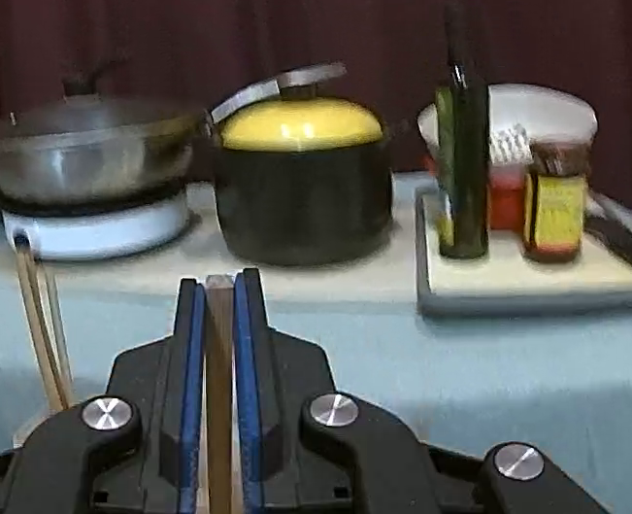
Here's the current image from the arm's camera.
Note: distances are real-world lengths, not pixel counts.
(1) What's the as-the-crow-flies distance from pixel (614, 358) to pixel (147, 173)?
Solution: about 55.0 cm
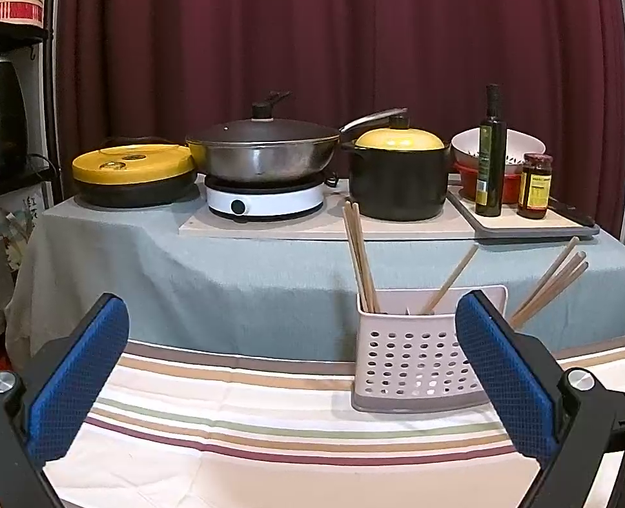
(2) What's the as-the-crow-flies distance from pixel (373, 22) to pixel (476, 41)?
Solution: about 30.8 cm
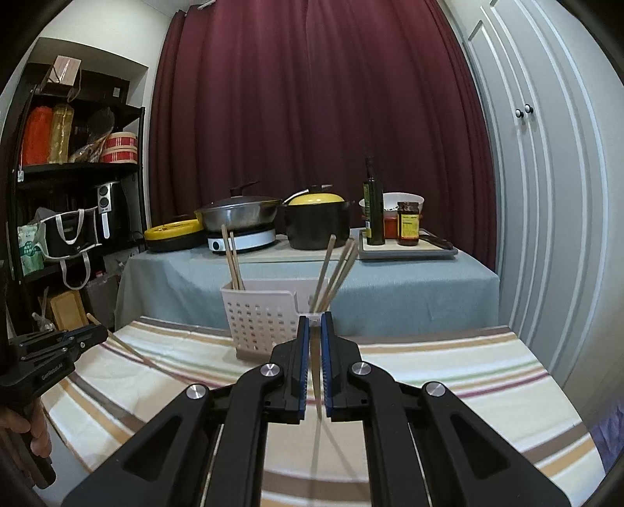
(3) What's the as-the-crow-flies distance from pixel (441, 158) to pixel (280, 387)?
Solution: about 112.4 cm
